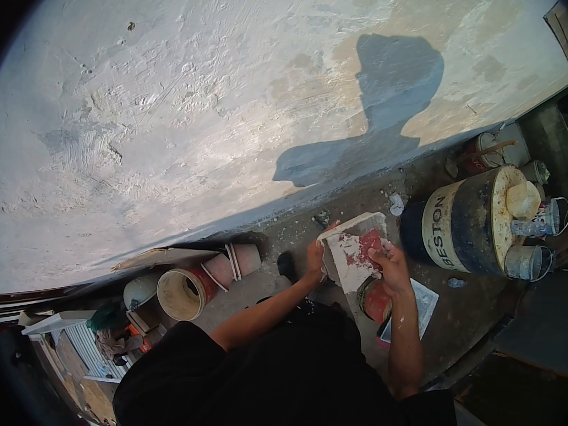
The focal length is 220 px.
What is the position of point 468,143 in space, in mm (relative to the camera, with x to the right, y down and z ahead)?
(1678, -652, 1376)

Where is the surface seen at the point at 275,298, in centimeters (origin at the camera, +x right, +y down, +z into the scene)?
(-1.8, 17.0, 41.4)

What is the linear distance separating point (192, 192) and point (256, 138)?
204mm

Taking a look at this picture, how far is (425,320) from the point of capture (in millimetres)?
921

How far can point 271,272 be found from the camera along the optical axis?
4.808 ft

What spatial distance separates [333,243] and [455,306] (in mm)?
1949

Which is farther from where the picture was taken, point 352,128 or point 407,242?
point 407,242

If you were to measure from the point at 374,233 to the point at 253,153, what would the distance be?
0.948ft

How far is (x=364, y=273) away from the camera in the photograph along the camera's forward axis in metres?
0.405

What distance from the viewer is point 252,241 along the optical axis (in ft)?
4.893

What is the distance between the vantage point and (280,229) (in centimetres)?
147.1

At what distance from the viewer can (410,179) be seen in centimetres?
152.5

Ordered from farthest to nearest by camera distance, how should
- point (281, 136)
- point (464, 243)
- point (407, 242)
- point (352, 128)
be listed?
point (407, 242) → point (464, 243) → point (352, 128) → point (281, 136)

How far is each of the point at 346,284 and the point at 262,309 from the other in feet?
0.572

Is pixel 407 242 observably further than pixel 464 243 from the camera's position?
Yes

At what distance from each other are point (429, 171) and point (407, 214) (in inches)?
17.66

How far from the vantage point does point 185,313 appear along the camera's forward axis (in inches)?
45.81

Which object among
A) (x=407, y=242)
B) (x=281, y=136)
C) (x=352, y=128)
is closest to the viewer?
(x=281, y=136)

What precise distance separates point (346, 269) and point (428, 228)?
999mm

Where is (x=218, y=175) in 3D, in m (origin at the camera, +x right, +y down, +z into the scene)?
(-0.135, -0.076, 0.431)

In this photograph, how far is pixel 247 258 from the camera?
130.8cm

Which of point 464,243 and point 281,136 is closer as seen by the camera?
point 281,136

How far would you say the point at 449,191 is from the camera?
0.965 meters
